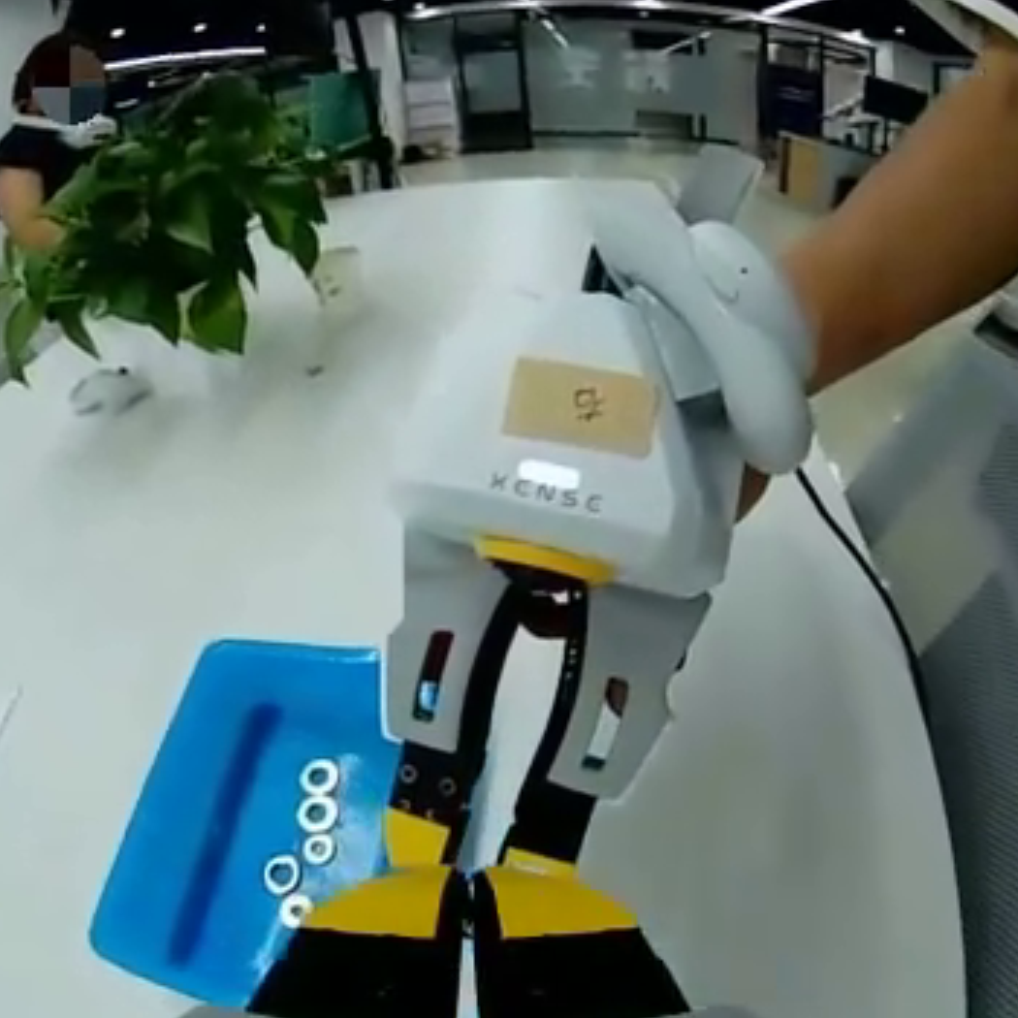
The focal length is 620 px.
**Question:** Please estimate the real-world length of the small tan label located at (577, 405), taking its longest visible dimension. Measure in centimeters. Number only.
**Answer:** 2.5

